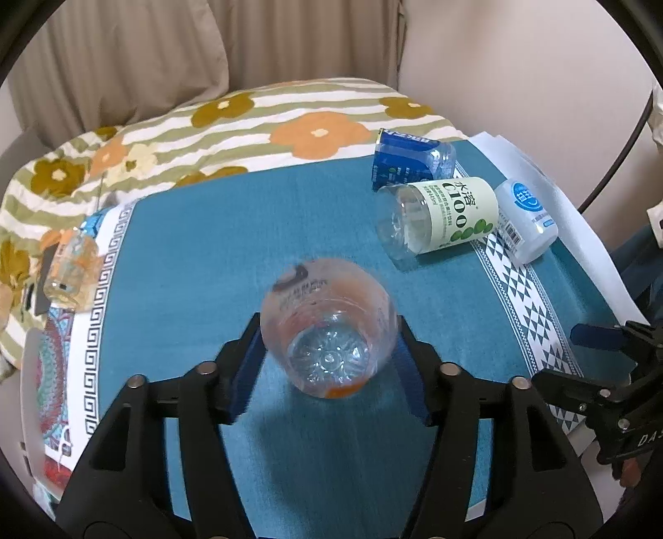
Along the camera's viewing axis, the orange cartoon label located at [327, 328] is 9.7cm out.
Along the camera's viewing axis, pixel [483, 190] is 19.6cm out.
Along the camera's viewing axis, pixel [209, 240] is 23.8cm out.
Along the camera's viewing axis, the blue cloth located at [206, 248] is 23.2cm out.
